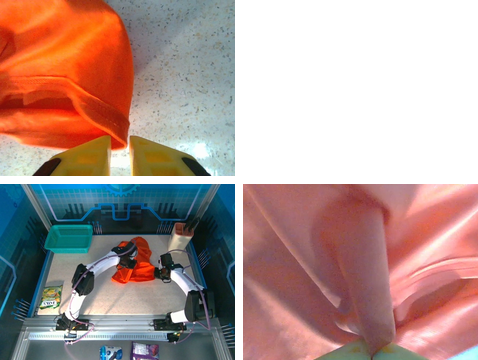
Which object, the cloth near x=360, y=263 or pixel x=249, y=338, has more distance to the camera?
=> pixel x=249, y=338
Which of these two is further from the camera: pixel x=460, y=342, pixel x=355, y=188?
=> pixel x=460, y=342
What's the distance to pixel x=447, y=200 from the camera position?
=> 16.0 centimeters
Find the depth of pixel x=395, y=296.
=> 17.2 centimeters
